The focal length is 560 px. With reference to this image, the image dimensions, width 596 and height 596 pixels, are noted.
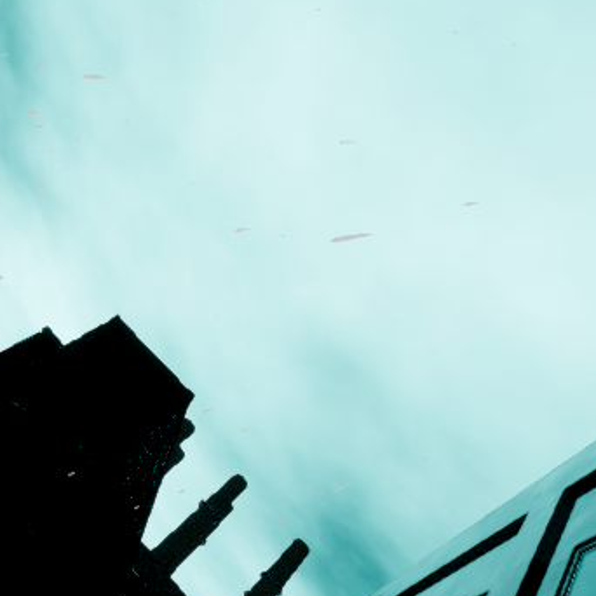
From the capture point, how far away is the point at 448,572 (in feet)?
40.2

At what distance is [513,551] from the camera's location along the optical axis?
369 inches

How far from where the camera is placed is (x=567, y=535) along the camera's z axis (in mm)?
8706

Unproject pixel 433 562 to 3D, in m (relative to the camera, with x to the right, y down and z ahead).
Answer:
(2.87, 5.77, 13.18)

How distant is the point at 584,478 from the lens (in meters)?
9.16

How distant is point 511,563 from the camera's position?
9.04 metres

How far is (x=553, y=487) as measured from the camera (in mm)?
10002

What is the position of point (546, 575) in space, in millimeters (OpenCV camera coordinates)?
(3326, 3755, 8316)

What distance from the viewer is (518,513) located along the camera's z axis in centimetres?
1056

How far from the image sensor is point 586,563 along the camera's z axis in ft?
26.0

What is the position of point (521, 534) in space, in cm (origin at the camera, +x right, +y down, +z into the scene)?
(349, 371, 961)

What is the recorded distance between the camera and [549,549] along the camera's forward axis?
8648 mm
